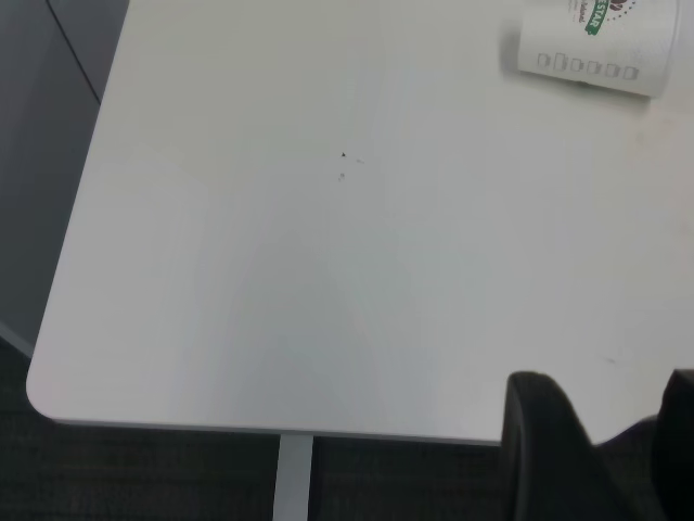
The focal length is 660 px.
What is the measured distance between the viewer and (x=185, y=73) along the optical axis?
61.3cm

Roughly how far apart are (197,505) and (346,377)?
33.47 inches

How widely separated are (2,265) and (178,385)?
555 millimetres

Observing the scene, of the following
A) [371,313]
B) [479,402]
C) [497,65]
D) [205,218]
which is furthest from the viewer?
[497,65]

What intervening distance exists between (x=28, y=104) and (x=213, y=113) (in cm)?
48.3

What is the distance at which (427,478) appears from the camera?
1.21 metres

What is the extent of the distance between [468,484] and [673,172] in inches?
31.88

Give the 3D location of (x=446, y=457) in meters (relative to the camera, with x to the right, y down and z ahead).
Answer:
(0.169, 0.348, 1.228)

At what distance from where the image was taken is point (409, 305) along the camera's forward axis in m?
0.50

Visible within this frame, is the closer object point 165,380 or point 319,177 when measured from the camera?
point 165,380

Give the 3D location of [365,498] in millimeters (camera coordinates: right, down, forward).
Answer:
(21, 414, 1200)

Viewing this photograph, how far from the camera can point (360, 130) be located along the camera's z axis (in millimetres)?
579

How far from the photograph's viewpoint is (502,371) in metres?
0.48

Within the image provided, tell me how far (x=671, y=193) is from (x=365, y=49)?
11.59 inches

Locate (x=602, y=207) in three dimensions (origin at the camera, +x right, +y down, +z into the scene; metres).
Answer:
(0.199, -0.049, 0.537)

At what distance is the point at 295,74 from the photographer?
23.98 inches

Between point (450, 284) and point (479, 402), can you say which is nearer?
point (479, 402)

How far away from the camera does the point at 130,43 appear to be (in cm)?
63.1

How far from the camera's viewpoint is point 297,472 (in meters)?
1.21

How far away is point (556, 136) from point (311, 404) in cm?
30.7

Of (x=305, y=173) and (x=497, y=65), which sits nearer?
(x=305, y=173)

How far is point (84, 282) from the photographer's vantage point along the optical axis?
523mm

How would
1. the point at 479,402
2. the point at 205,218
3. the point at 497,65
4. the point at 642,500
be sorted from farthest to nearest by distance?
the point at 642,500, the point at 497,65, the point at 205,218, the point at 479,402
